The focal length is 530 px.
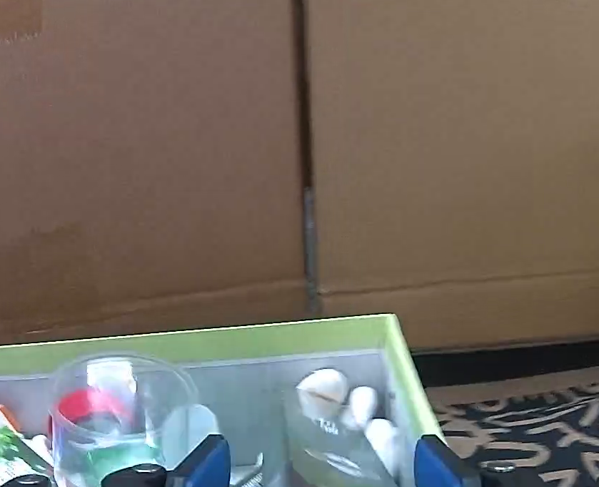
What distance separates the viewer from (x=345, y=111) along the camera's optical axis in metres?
0.29

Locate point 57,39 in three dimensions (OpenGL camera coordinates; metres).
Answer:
(-0.131, 0.115, -0.255)

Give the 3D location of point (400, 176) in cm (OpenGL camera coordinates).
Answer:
(5.9, 4.0, -30.9)

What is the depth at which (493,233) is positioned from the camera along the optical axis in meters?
0.33

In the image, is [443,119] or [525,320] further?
[525,320]

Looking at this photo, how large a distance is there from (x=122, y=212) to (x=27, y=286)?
0.07 meters

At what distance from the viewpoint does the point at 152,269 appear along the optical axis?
302 mm

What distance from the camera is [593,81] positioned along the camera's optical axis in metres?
0.31

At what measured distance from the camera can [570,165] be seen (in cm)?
32.3

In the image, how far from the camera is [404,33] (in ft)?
0.94

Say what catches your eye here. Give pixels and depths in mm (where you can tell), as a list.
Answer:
- tall cardboard wall [299, 119]: 295 mm
- green box [403, 358]: 215 mm
- silver carton [338, 451]
- clear cup [121, 412]

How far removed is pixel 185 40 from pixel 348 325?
0.17 m

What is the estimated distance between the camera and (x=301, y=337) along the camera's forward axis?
0.26 m

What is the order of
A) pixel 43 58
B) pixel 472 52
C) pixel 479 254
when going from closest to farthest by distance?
pixel 43 58, pixel 472 52, pixel 479 254

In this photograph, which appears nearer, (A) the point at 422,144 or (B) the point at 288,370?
(B) the point at 288,370

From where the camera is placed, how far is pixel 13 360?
0.833ft

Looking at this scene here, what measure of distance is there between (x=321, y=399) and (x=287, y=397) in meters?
0.02

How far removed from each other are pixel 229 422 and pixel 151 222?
11.9 cm
